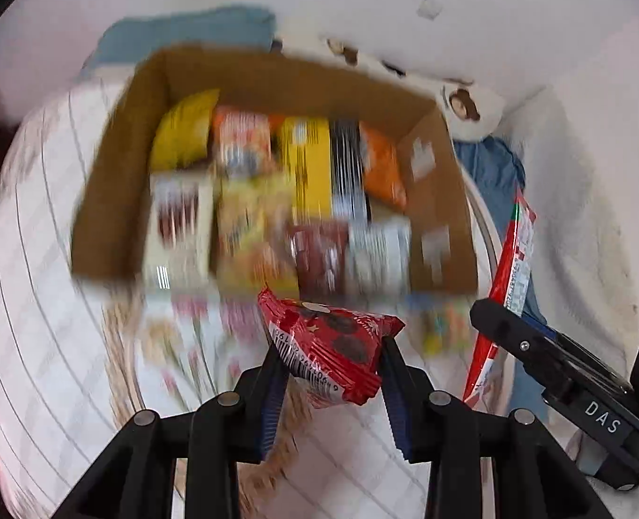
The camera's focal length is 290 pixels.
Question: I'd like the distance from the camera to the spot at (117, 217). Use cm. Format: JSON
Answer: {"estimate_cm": 21.8}

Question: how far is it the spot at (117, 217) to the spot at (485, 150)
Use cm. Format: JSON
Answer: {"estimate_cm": 133.0}

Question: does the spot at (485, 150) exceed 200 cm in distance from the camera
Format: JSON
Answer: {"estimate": false}

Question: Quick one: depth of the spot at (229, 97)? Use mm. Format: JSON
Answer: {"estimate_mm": 291}

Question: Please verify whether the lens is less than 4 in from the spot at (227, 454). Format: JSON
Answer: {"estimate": true}

